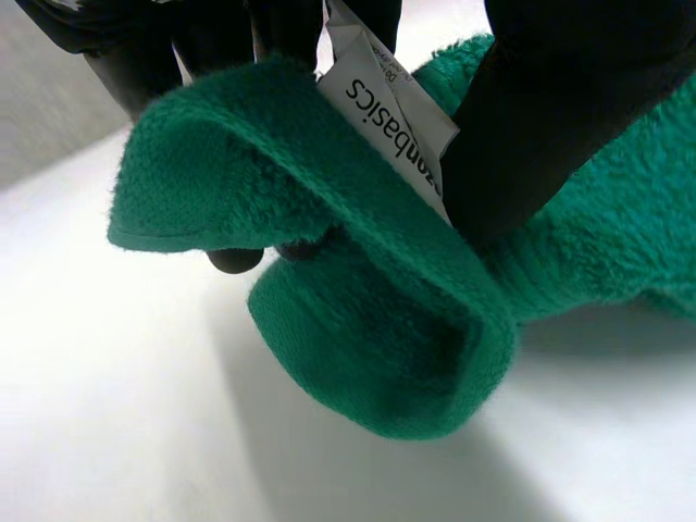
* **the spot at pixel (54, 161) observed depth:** 0.568 m.
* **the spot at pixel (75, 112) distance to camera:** 0.552 m.
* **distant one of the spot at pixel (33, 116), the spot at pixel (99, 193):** The spot at pixel (33, 116).
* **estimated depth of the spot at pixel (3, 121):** 0.524 m.
